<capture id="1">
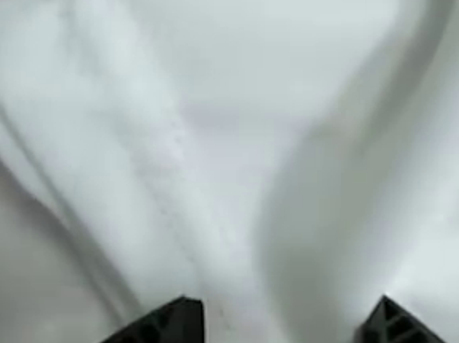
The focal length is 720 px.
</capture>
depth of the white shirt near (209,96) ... 12.7cm
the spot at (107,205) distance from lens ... 12.9cm
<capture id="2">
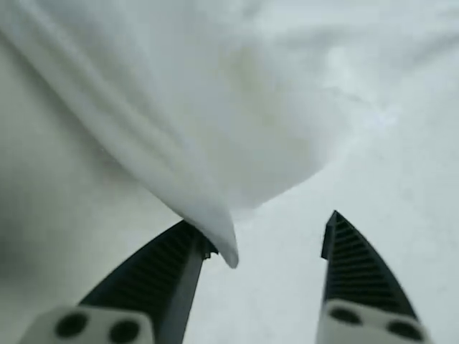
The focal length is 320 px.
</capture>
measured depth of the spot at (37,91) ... 12.4cm
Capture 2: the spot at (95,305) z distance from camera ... 8.6cm
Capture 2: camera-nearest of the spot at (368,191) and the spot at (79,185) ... The spot at (79,185)
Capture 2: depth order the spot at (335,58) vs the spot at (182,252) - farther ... The spot at (335,58)
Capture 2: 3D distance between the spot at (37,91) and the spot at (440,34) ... 17.4cm
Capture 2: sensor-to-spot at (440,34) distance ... 14.9cm
